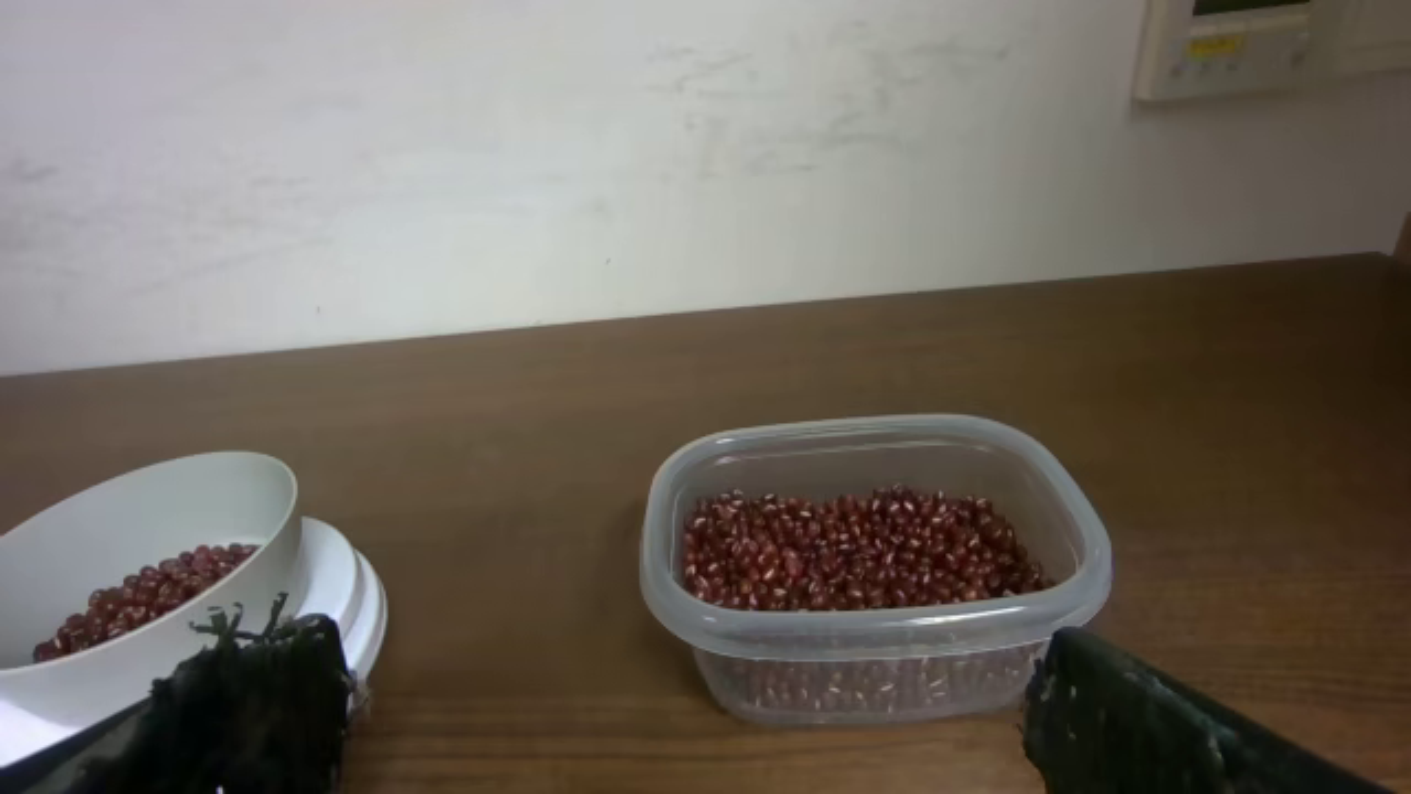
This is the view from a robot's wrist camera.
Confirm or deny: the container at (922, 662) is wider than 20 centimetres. no
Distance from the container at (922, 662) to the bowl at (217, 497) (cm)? 31.0 centimetres
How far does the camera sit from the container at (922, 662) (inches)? 9.2 inches
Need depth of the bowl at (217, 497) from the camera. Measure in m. 0.325 metres
